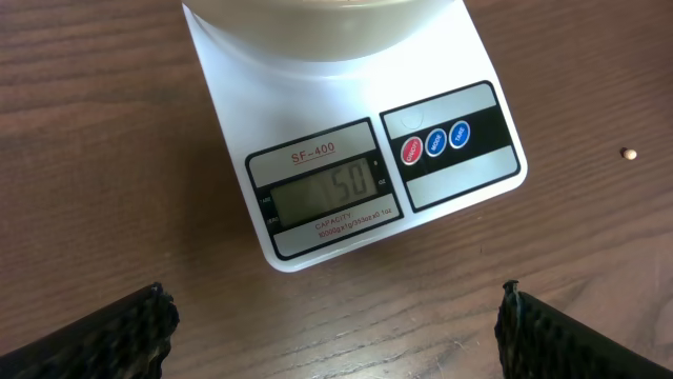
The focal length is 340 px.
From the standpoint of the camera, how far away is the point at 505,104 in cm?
18.6

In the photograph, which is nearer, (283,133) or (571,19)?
(283,133)

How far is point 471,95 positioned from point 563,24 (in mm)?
105

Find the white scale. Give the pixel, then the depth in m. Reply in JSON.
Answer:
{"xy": [358, 158], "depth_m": 0.174}

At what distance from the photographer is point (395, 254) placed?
188 mm

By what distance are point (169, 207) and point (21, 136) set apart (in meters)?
0.09

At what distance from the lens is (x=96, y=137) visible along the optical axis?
18.3 cm

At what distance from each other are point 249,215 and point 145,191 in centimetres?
5.7

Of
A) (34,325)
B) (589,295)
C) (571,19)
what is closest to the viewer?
(34,325)

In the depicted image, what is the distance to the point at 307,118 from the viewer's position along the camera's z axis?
0.17 metres

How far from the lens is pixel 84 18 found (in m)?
0.20

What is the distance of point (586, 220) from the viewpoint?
20.1 cm

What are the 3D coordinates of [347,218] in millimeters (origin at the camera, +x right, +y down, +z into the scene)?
(4, 14, 172)

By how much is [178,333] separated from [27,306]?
0.241ft

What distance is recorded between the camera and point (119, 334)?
0.07m

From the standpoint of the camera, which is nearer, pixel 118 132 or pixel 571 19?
pixel 118 132

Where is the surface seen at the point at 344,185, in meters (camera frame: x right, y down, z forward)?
(0.003, -0.002, 0.173)

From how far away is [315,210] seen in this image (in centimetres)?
17.0
